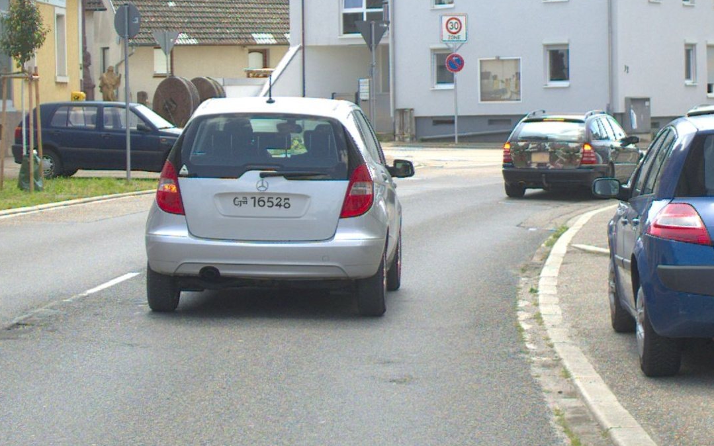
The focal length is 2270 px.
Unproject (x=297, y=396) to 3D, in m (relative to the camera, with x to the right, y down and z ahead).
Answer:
(-0.32, 0.92, 12.17)

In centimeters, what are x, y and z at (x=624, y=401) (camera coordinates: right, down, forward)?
(140, 93, 1190)

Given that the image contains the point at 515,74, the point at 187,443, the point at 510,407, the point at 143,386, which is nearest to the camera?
the point at 187,443

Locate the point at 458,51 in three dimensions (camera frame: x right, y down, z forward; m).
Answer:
(3.29, -5.52, 73.63)

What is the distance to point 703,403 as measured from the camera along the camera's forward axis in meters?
11.6

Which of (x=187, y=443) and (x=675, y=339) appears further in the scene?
(x=675, y=339)

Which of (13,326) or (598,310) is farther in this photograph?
(598,310)

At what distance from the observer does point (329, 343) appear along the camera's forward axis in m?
14.7

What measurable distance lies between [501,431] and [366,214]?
5190 millimetres

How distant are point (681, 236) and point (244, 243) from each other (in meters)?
4.55

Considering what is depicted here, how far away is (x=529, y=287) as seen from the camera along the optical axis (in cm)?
1966

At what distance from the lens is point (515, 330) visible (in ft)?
51.2

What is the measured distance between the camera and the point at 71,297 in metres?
17.8

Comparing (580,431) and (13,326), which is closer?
(580,431)

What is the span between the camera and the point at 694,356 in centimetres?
1233

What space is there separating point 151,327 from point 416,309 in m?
2.38

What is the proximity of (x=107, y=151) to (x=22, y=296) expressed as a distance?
76.1 feet

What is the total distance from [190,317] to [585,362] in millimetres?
3573

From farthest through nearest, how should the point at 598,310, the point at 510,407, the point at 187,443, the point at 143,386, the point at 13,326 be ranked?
the point at 598,310 > the point at 13,326 > the point at 143,386 > the point at 510,407 > the point at 187,443

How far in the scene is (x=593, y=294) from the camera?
18423 millimetres

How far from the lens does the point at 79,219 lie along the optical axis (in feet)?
94.4

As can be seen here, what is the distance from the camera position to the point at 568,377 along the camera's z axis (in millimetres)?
13105

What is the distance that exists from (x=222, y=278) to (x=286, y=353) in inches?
82.0
